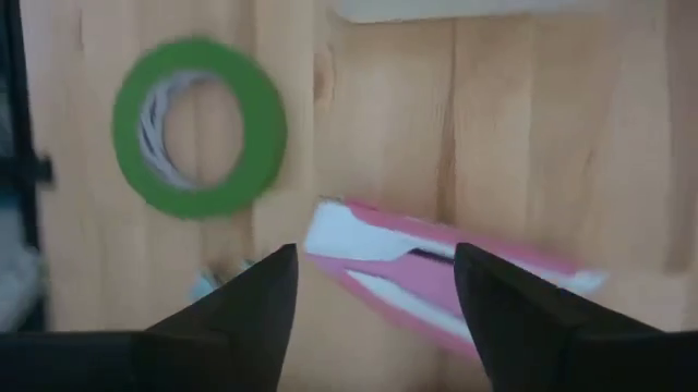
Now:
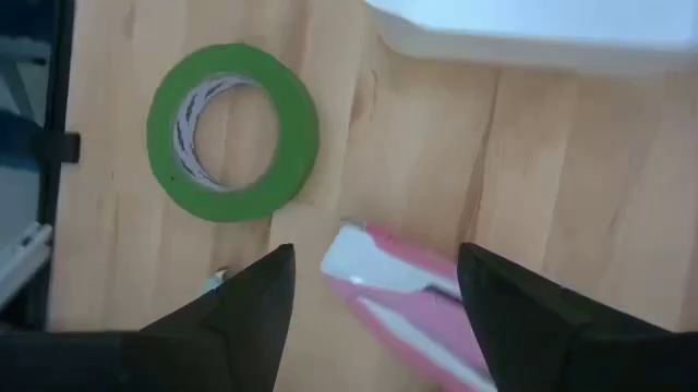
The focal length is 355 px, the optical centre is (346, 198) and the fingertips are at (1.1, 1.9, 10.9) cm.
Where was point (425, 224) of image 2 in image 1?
[404, 190]
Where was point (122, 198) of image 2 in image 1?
[104, 212]
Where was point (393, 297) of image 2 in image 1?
[379, 266]
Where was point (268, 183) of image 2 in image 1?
[240, 173]
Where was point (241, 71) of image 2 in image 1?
[195, 64]
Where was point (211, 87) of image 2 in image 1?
[169, 87]
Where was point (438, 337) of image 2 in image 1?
[429, 297]
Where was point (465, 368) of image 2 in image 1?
[455, 322]
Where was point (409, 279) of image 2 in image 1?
[393, 246]
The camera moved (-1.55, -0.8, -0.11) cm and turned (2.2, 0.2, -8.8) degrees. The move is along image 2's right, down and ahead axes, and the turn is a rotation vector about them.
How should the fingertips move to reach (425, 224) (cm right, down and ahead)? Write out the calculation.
Match in image 1: (404, 190)
Lens distortion: small
Without the rotation = (404, 190) rotated by (-2.2, -0.2, 8.8) degrees = (402, 212)
Parallax in x = 402 - 425 = -23 px
Pixels from centre = 402 - 346 = 56 px
Depth = (focal length × move right - pixels from centre × move ahead) / parallax = (355 × (-1.55) - 56 × (-0.11)) / (-23) = (-550.25 - (-6.16)) / (-23) = -544.09 / (-23) = 23.7 cm
Right of the camera = (x - centre x) × depth / focal length = (425 - 346) × 23.7 / 355 = 5.3 cm
Down from the camera = (y - centre y) × depth / focal length = (224 - 198) × 23.7 / 355 = 1.7 cm
Offset = (right, down, depth) - fingertips = (5.3, 1.7, 23.7) - (1.1, 1.9, 10.9) = (4.2, -0.2, 12.8) cm
Between the fingers? no
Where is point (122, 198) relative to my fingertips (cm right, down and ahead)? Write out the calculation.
Match in image 1: (104, 212)
Lens distortion: small
Without the rotation = (104, 212) rotated by (-2.2, -0.2, 8.8) degrees = (102, 188)
Parallax in x = 102 - 122 = -20 px
Pixels from centre = 102 - 346 = -244 px
Depth = (focal length × move right - pixels from centre × move ahead) / parallax = (355 × (-1.55) - (-244) × (-0.11)) / (-20) = (-550.25 - 26.84) / (-20) = -577.09 / (-20) = 28.9 cm
Right of the camera ≈ -18.4 cm
Down from the camera ≈ 0.0 cm
Offset = (right, down, depth) - fingertips = (-18.4, 0.0, 28.9) - (1.1, 1.9, 10.9) = (-19.5, -1.9, 18.0) cm
Between the fingers? no
